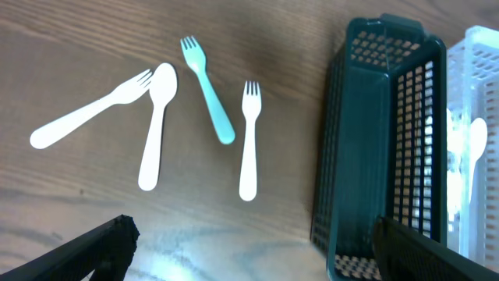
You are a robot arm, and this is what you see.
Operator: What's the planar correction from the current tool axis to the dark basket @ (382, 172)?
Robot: To center the dark basket @ (382, 172) on the tool axis, the gripper moves 7.3 in right and 4.9 in down.
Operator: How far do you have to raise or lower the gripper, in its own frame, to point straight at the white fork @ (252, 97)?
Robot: For the arm to point straight at the white fork @ (252, 97), its up/down shift in the end effector's frame is 1.1 in down.
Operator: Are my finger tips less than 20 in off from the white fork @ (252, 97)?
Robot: yes
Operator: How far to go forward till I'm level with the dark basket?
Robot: 9.0 in.
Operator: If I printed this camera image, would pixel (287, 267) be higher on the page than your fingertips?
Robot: No.
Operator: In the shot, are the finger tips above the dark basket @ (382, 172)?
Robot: No.
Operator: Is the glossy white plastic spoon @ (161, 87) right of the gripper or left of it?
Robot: It's left for the glossy white plastic spoon @ (161, 87).
